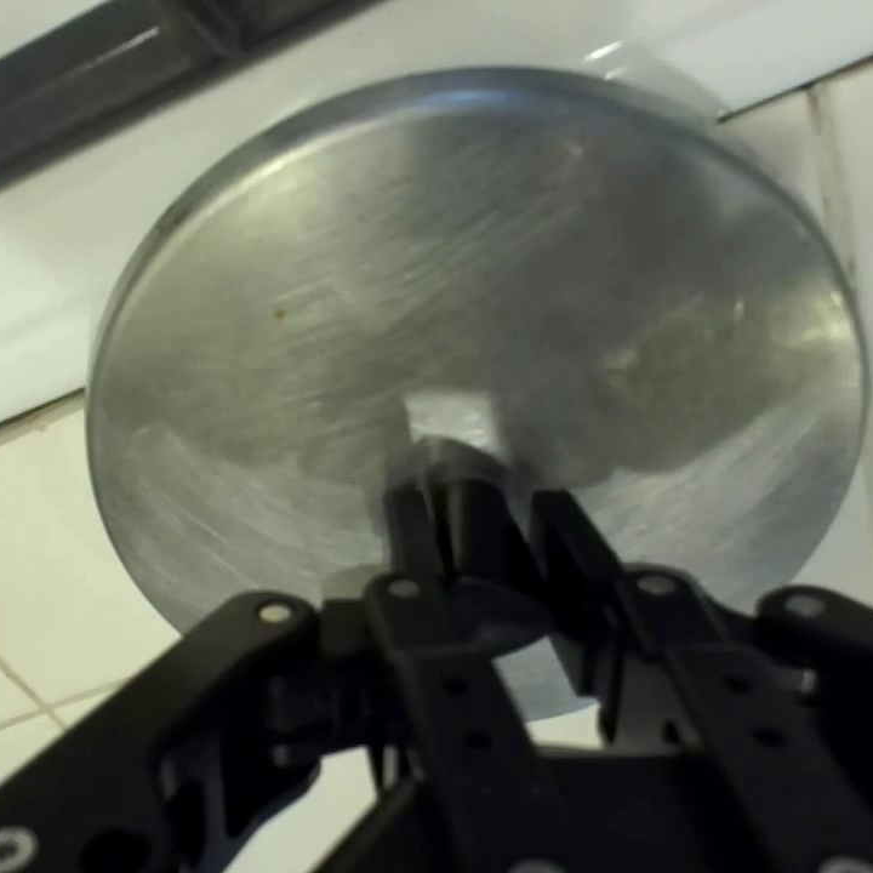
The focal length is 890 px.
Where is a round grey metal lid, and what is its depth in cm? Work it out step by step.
Location: (486, 264)
Edge pixels: (95, 358), (856, 325)
Apparent size = sqrt((856 - 95)^2 + (358 - 325)^2) = 762 px
Actual size ≈ 12.8 cm
Depth = focal length * actual size / apparent size = 890 * 12.8 / 762 = 15.0 cm
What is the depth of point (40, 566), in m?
0.228
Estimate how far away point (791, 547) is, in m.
0.174
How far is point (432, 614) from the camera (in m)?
0.121
